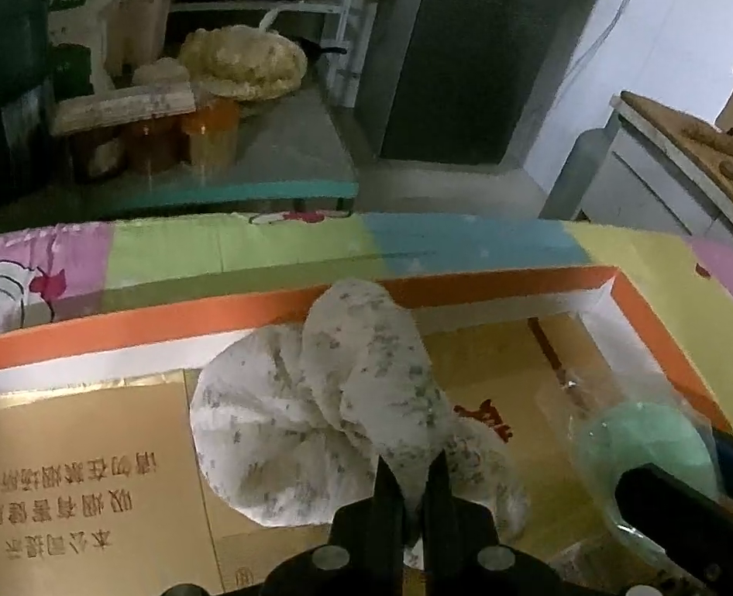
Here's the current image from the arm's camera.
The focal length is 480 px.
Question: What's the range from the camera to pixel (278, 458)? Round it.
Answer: 12 cm.

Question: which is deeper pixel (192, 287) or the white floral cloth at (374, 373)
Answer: Pixel (192, 287).

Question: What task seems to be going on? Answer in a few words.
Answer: Handling a patterned white cloth

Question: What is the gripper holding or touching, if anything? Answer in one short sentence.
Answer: The gripper is holding a white cloth with a small dark pattern.

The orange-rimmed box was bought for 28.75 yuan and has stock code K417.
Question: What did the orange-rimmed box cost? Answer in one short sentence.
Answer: The orange-rimmed box cost 28.75 yuan.

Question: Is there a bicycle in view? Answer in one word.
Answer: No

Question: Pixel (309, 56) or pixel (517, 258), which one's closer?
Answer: Pixel (517, 258).

